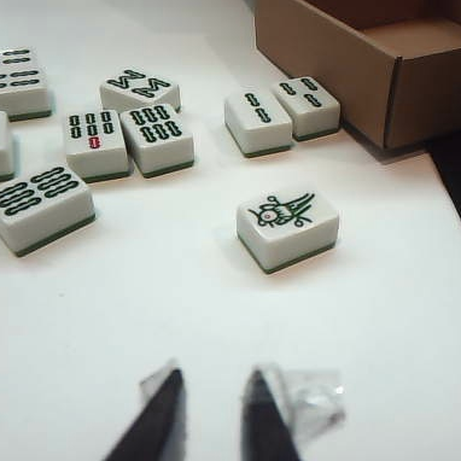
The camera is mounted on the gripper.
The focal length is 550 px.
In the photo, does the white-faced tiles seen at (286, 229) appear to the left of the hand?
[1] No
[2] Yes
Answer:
[1] No
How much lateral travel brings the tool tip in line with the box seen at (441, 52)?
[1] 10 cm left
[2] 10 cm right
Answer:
[2] 10 cm right
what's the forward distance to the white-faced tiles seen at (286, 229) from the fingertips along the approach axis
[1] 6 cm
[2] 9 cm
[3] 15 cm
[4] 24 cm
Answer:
[3] 15 cm
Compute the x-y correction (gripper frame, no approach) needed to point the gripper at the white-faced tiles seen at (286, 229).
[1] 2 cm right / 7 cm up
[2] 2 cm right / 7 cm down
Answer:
[2] 2 cm right / 7 cm down
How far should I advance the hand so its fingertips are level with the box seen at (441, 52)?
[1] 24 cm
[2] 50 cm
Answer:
[1] 24 cm
